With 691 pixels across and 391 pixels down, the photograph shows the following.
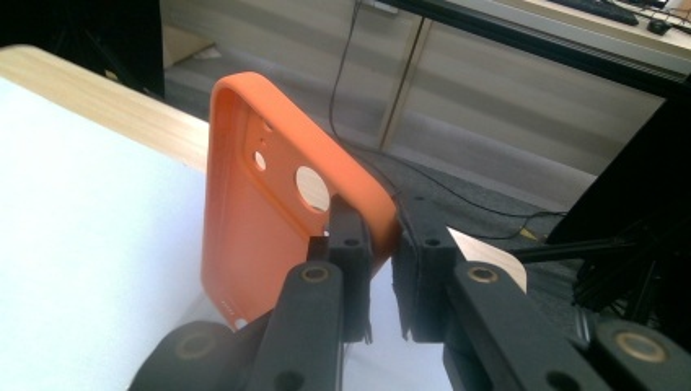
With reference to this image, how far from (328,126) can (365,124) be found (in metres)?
0.18

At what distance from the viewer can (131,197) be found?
13.88 inches

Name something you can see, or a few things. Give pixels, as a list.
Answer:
- case [269,202]

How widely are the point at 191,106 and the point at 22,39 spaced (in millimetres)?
602

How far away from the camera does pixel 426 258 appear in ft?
0.24

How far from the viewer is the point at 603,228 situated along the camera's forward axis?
1.14 meters

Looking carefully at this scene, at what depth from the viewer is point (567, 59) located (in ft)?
2.65

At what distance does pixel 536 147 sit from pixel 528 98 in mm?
211

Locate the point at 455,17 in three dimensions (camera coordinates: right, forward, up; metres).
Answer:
(0.262, 0.838, 0.423)

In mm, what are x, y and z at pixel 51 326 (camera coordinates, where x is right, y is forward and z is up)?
(-216, 258, -97)

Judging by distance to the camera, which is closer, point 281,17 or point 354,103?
point 281,17

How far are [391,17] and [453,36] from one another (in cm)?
22.9

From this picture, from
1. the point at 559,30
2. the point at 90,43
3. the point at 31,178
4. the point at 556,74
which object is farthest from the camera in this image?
the point at 90,43

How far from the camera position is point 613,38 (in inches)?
41.35

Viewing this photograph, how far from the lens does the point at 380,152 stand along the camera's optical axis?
167.0cm

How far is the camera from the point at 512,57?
1.21 m

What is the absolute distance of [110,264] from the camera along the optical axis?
29.9 cm

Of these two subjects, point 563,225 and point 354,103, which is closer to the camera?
point 563,225
